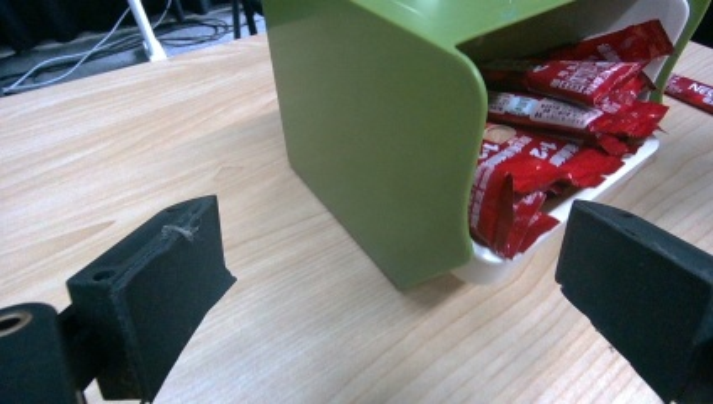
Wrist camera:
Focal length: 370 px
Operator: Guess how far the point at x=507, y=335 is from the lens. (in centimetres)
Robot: The camera is 17.5 cm from the point at x=507, y=335.
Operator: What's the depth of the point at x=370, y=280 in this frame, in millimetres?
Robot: The camera is 196 mm from the point at x=370, y=280.
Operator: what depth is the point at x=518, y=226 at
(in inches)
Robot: Approximately 5.2 in.
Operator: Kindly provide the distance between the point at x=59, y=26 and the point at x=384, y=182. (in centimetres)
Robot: About 209.0 cm apart.
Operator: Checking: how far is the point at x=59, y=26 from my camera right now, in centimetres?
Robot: That's 159.1 cm.
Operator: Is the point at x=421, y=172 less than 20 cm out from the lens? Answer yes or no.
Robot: yes
